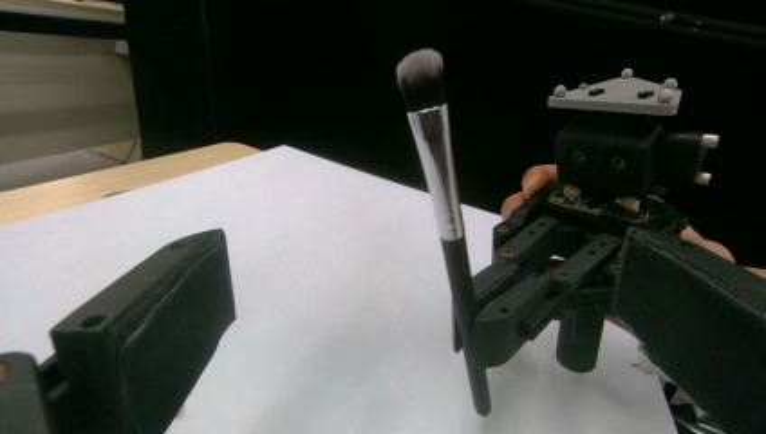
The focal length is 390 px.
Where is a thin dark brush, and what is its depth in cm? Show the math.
Pixel: (421, 66)
Endpoints: (417, 52), (426, 107)
Size in pixels = √((426 - 417)² + (107 - 52)²) = 56 px
True size ≈ 1.2 cm
Distance from the camera = focal length · true size / size in pixels = 390 · 1.2 / 56 = 8.4 cm
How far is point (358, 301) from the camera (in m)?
0.312
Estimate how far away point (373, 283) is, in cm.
34.0
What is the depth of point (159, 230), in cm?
34.4
